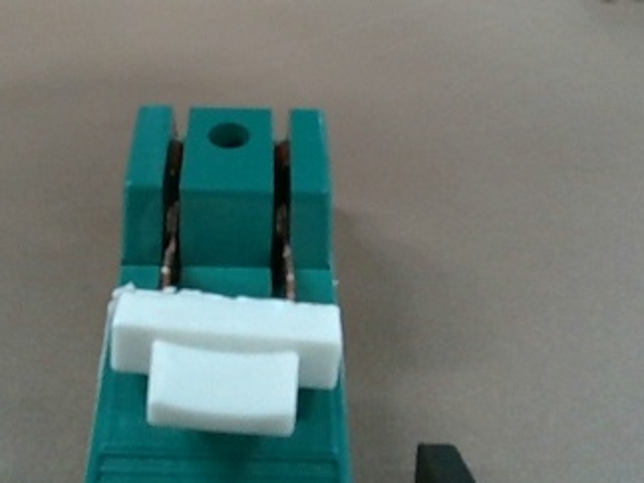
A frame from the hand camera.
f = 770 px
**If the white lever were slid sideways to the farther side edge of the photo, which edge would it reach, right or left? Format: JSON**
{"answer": "right"}

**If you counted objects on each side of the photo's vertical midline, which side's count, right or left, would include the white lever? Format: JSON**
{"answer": "left"}

